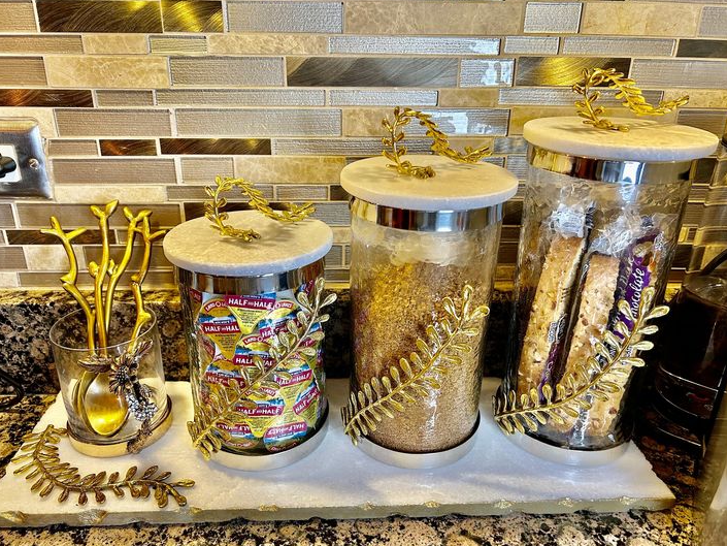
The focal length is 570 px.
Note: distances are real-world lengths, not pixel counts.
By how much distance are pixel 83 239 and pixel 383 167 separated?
39 centimetres

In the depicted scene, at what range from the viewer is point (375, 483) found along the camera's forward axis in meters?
0.59

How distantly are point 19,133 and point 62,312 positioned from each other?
0.70ft

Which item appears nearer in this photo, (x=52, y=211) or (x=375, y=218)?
(x=375, y=218)

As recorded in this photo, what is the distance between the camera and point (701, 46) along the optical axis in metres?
0.66

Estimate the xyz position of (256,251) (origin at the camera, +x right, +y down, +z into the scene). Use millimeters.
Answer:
(-101, -20, 537)

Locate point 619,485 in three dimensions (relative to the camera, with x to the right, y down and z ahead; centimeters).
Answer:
(26, 22, 60)

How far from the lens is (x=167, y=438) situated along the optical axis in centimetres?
64

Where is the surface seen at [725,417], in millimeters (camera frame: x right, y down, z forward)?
(344, 137, 549)

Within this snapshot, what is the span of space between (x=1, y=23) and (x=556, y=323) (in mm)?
667

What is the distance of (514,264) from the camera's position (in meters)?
0.74

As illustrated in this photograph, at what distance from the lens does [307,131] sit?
0.67m

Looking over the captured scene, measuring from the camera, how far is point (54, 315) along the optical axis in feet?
2.31

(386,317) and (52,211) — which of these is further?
(52,211)

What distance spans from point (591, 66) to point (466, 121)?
15cm

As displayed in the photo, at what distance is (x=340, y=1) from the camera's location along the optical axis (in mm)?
616

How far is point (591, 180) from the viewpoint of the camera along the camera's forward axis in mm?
531

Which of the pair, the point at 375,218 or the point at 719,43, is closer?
the point at 375,218

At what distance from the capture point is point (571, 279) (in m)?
0.57

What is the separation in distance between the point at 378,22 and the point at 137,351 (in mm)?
439

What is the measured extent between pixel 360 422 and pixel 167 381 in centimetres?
29
